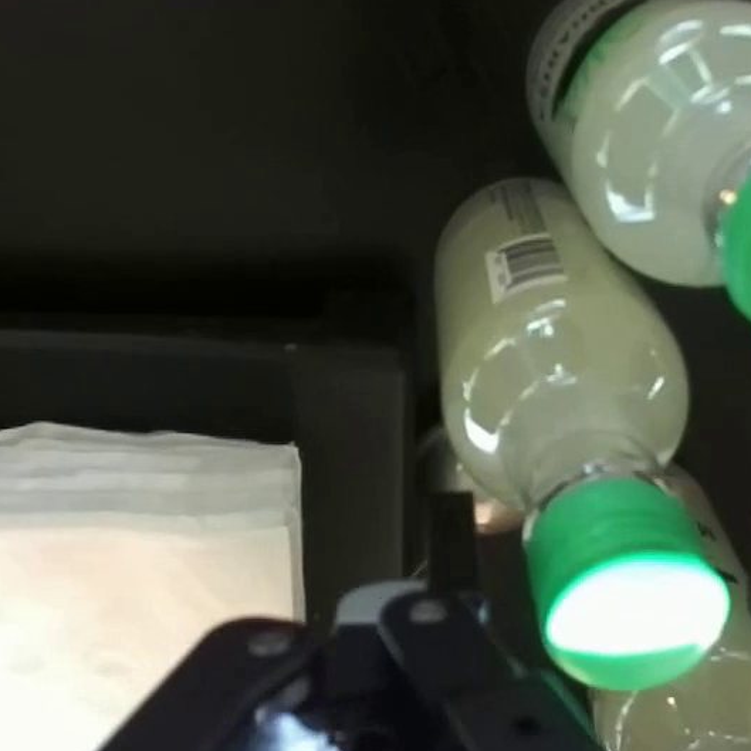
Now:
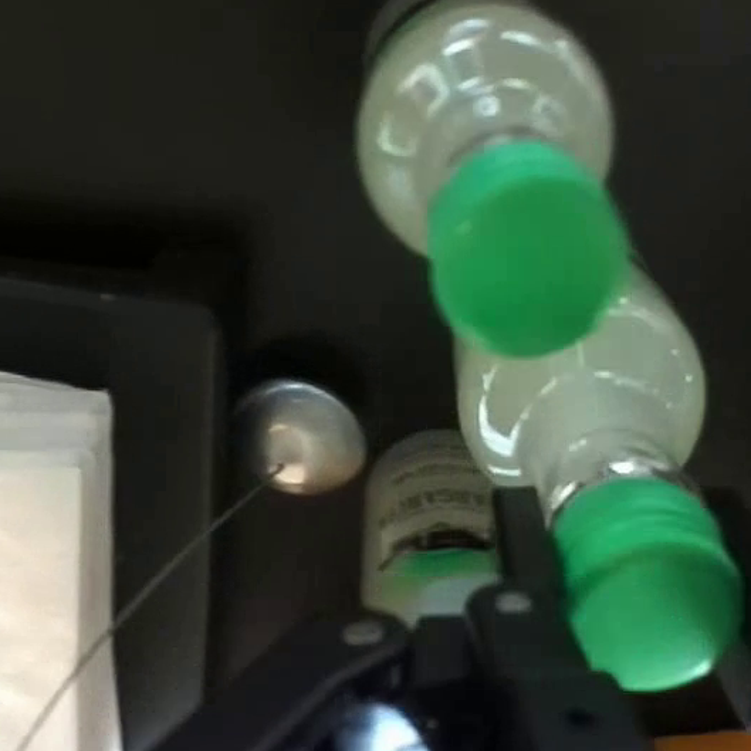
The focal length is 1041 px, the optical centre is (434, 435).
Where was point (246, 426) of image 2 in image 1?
[429, 470]
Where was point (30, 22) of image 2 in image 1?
[188, 77]
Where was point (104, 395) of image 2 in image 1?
[292, 449]
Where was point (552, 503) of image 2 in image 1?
moved
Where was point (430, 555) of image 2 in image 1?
hidden
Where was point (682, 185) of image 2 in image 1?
out of view
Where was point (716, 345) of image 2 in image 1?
out of view
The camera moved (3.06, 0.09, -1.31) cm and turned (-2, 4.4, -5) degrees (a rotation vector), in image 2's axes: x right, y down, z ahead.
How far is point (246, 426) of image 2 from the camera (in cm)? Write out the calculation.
In image 1: (429, 470)
Lens distortion: small
Corrected for the turn = (429, 470) rotated by (2, -4.4, 5) degrees = (348, 430)
Shift in x = 348 - 246 = 102 px
Pixels from centre = 348 - 434 = -86 px
Depth = (focal length · move right - pixels from centre · move ahead) / shift = (1041 · 3.06 - (-86) · (-1.31)) / 102 = (3185.46 - 112.66) / 102 = 3072.8 / 102 = 30.1 cm
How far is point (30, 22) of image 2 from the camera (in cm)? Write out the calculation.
In image 1: (188, 77)
Lens distortion: small
Corrected for the turn = (188, 77) rotated by (2, -4.4, 5) degrees = (133, 4)
Shift in x = 133 - 30 = 103 px
Pixels from centre = 133 - 434 = -301 px
Depth = (focal length · move right - pixels from centre · move ahead) / shift = (1041 · 3.06 - (-301) · (-1.31)) / 103 = (3185.46 - 394.31) / 103 = 2791.15 / 103 = 27.1 cm
